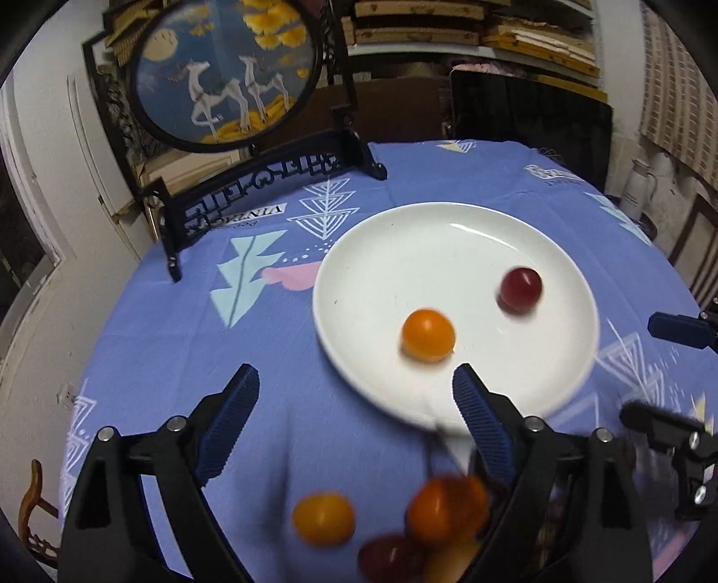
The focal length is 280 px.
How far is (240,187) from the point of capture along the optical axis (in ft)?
1.286

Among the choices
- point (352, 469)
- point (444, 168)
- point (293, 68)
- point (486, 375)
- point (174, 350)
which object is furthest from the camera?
point (444, 168)

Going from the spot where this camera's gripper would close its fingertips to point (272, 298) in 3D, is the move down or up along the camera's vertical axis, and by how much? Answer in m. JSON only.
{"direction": "up", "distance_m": 0.031}

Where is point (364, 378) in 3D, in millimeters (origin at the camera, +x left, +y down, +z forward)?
(-6, 54, 171)

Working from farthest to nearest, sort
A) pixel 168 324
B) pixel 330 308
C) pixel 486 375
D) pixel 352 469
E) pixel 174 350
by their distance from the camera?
1. pixel 168 324
2. pixel 174 350
3. pixel 330 308
4. pixel 486 375
5. pixel 352 469

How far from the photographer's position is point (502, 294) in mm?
214

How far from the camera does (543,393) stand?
152 mm

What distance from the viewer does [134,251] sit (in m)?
1.060

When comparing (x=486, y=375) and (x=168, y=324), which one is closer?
(x=486, y=375)

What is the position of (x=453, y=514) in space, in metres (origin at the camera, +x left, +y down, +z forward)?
(-0.050, 0.112, 0.101)

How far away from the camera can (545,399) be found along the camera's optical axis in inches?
5.59

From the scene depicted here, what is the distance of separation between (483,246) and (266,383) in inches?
10.17

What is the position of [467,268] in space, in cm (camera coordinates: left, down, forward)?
(-11.3, -2.6, 26.2)

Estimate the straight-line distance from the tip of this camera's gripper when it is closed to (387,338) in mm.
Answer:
93

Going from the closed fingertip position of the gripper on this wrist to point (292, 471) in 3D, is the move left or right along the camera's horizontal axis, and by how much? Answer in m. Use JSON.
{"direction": "left", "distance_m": 0.043}

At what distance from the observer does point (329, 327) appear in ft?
0.671

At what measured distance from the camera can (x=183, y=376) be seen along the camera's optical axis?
0.729 feet

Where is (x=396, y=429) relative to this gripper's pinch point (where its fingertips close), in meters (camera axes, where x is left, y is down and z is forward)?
(-0.028, 0.059, 0.043)

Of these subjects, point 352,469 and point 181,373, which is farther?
point 181,373

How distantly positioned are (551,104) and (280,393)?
56.46 inches

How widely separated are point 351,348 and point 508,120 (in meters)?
1.231

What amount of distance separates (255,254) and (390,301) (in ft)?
0.634

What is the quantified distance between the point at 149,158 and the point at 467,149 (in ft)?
4.663

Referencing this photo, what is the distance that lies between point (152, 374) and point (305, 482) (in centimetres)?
19.9

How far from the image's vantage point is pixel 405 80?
853 mm

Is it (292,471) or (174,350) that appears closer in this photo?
(292,471)

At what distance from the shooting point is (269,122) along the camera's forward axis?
35.3 cm
